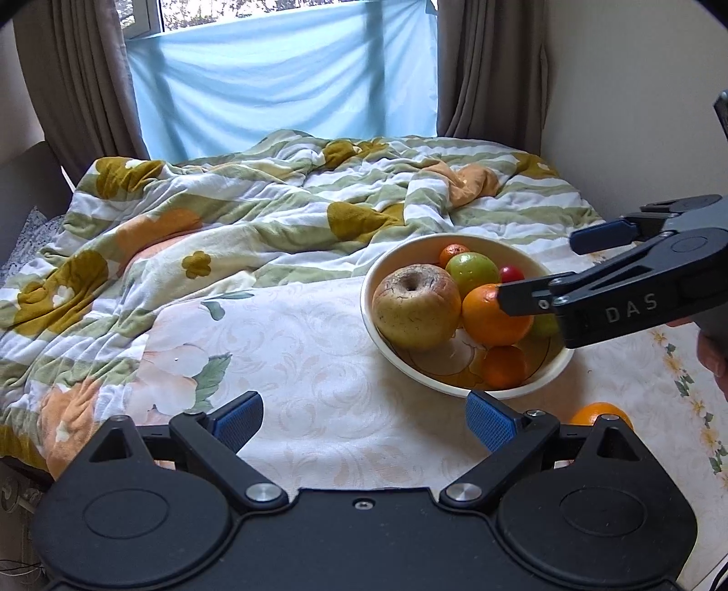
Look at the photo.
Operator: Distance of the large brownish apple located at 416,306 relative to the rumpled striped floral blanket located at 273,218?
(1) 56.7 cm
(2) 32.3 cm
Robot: 1
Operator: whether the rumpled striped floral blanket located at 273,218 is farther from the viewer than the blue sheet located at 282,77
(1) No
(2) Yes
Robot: 1
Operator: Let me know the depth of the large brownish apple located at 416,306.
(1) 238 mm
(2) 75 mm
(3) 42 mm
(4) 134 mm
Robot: 1
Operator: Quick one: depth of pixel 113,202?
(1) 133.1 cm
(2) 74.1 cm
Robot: 2
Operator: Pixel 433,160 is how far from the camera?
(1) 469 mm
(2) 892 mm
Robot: 2
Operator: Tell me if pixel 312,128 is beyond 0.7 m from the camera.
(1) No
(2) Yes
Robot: 2
